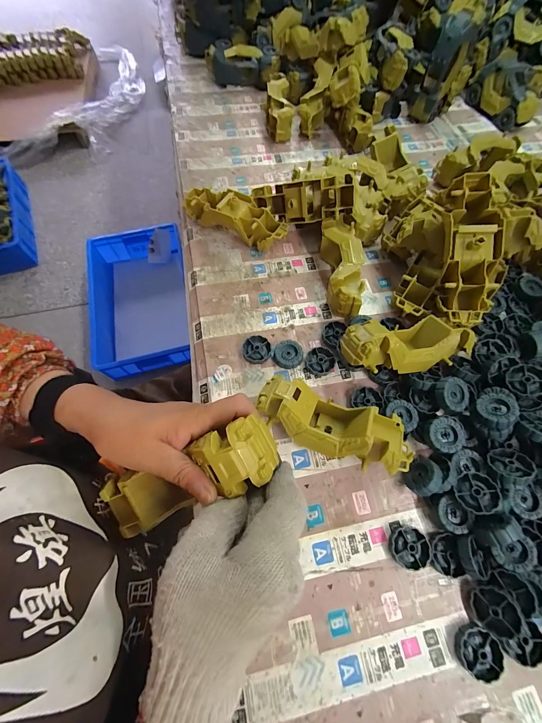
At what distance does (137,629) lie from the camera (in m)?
0.245

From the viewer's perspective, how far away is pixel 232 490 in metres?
0.223

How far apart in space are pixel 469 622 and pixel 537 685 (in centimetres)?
7.2

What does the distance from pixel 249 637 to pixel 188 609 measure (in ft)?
0.135

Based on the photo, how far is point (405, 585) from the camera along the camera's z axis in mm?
294

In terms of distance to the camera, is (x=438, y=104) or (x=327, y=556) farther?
(x=438, y=104)

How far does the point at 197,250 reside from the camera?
481 millimetres

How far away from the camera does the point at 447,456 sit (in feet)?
1.039

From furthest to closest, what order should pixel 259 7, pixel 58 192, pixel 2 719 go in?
1. pixel 58 192
2. pixel 259 7
3. pixel 2 719

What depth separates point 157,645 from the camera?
162mm

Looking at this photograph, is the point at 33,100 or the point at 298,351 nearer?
the point at 298,351

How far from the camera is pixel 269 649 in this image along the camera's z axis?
0.887ft

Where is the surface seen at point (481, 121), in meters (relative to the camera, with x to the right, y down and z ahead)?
(0.486, -0.554, 0.662)

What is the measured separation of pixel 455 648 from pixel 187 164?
0.813 m

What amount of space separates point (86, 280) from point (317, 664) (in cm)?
153.3

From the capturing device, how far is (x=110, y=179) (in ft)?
5.520

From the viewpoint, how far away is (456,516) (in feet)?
0.985

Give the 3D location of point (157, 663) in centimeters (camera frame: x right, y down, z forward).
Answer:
(-6.5, 17.2, 16.3)

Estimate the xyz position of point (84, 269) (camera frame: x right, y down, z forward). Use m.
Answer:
(-0.881, -0.435, 1.352)

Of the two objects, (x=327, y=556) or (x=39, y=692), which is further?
(x=327, y=556)

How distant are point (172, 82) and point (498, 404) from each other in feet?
3.170

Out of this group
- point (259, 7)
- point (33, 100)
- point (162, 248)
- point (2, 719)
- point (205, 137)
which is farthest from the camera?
point (33, 100)

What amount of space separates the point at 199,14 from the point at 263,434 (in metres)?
1.054
